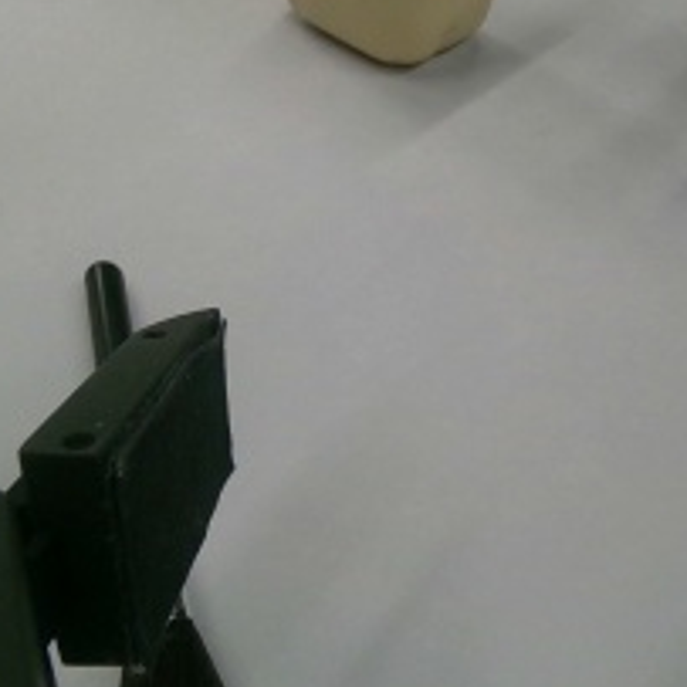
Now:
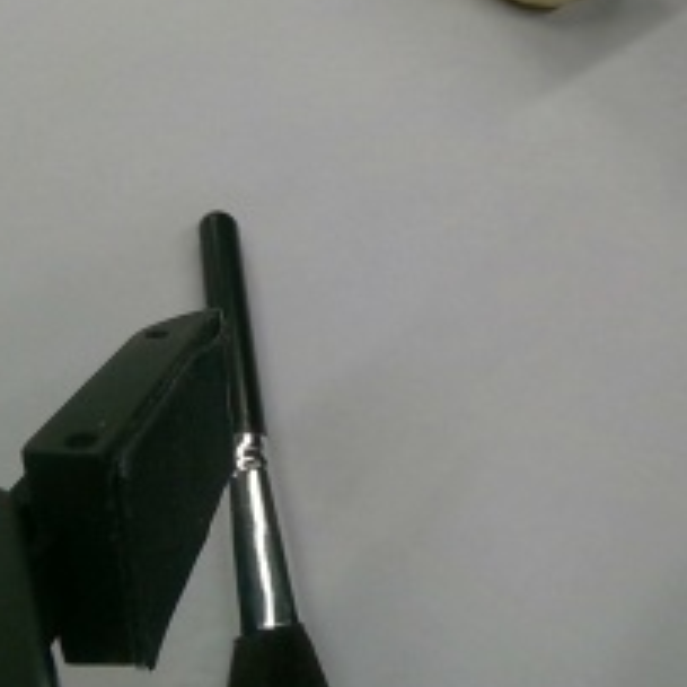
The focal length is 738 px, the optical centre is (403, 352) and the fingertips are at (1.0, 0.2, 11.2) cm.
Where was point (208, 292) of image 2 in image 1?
[94, 335]
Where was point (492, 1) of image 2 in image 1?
[358, 63]
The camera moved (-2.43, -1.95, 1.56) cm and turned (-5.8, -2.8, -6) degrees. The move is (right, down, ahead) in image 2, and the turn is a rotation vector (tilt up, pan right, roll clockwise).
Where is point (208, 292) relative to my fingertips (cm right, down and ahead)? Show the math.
Match in image 1: (94, 335)
Lens distortion: small
Without the rotation = (94, 335) rotated by (5.8, 2.8, 6) degrees = (140, 231)
Disparity in x = 140 - 208 = -68 px
Pixels from centre = 140 - 403 = -263 px
Depth = (focal length × move right - pixels from centre × move ahead) / disparity = (738 × (-2.43) - (-263) × 1.56) / (-68) = (-1793.34 - (-410.28)) / (-68) = -1383.06 / (-68) = 20.3 cm
Right of the camera = (x - centre x) × depth / focal length = (208 - 403) × 20.3 / 738 = -5.4 cm
Down from the camera = (y - centre y) × depth / focal length = (292 - 352) × 20.3 / 738 = -1.7 cm
Offset = (right, down, depth) - fingertips = (-5.4, -1.7, 20.3) - (1.0, 0.2, 11.2) = (-6.4, -1.9, 9.1) cm
Between the fingers? no
